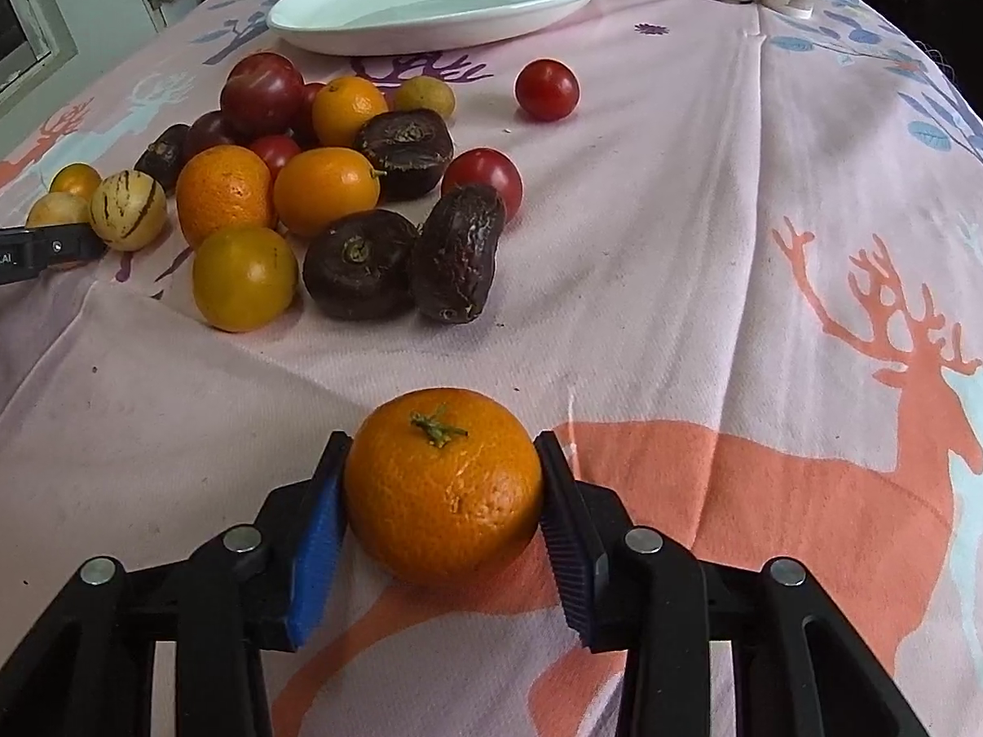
If you swept your eyes up from the bottom edge of the picture, which of the dark wrinkled fruit located at (x=452, y=268) or the orange located at (x=443, y=470) would you come to first?
The orange.
If this were one lens of a stereo pair, which would show the smaller disparity between left and right images: the dark wrinkled fruit located at (x=452, y=268) or the orange located at (x=443, y=470)?
The dark wrinkled fruit.
If the orange located at (x=443, y=470) were put where the dark wrinkled fruit located at (x=452, y=268) is and the dark wrinkled fruit located at (x=452, y=268) where the orange located at (x=443, y=470) is, would the dark wrinkled fruit located at (x=452, y=268) be moving away from the camera?
No.
If pixel rows were numbered from the bottom of the photo upward, which of the dark wrinkled fruit located at (x=452, y=268) or the orange located at (x=443, y=470) would sit on a lower-numbered row?
The orange.
